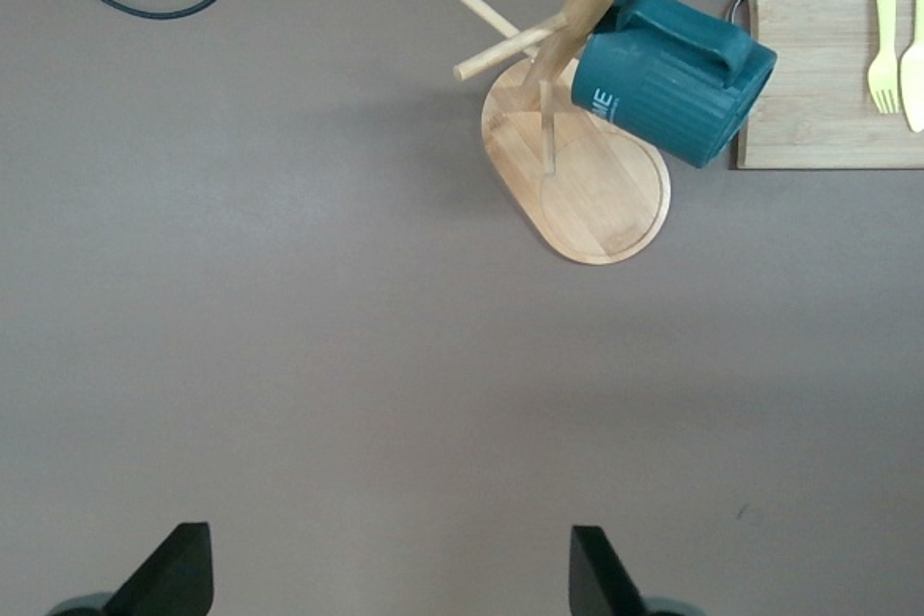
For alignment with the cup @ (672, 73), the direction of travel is right.
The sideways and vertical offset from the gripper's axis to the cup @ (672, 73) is 0.151 metres right and 0.194 metres up.
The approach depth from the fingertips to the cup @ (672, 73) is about 0.203 metres.
